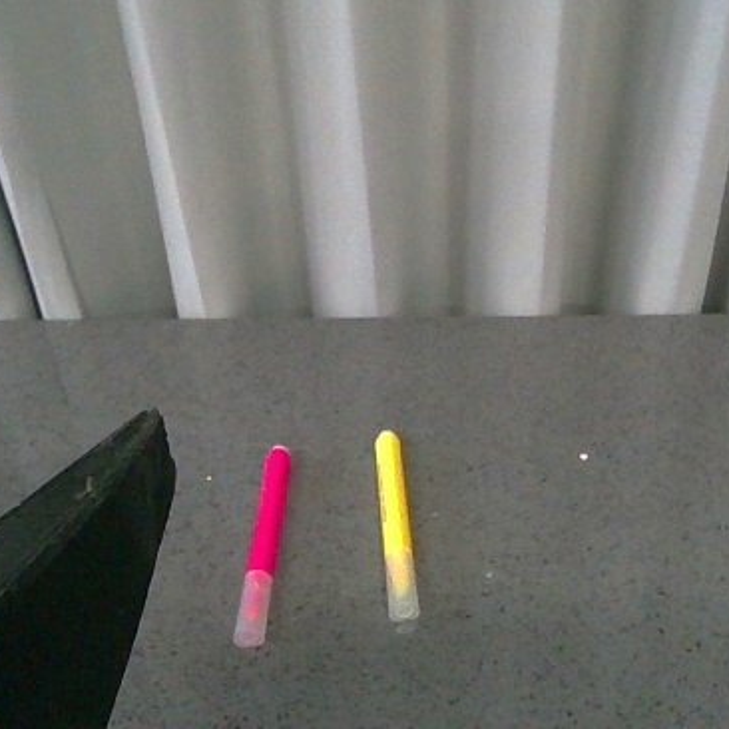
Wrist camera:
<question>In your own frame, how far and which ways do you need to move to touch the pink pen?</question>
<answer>Left: 9.4 cm / down: 29.0 cm / forward: 21.2 cm.</answer>
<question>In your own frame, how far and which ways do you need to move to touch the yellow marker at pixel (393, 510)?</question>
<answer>Left: 2.4 cm / down: 29.0 cm / forward: 25.3 cm.</answer>
